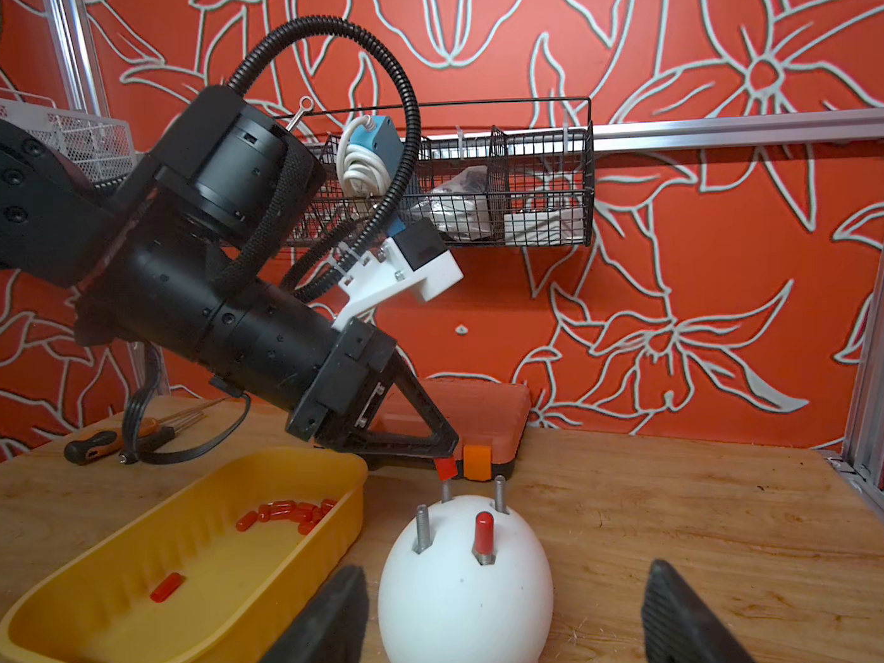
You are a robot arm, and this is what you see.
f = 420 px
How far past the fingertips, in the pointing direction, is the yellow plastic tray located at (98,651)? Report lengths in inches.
Ignoring sideways offset, the yellow plastic tray located at (98,651) is ahead of the fingertips along the gripper's pointing direction by 5.1 inches.
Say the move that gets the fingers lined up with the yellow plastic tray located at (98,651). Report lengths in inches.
In the plane normal to the approach direction, the tool must move to align with the yellow plastic tray located at (98,651) by 12.4 inches left and 10.1 inches down.
